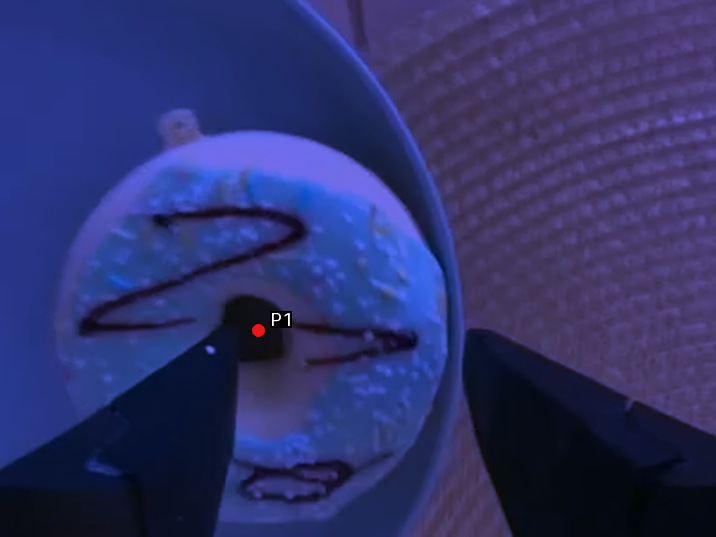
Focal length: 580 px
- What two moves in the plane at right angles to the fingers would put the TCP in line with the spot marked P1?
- Adjust 2 cm left and 0 cm up.
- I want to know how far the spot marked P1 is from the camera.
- About 12 cm from the camera.
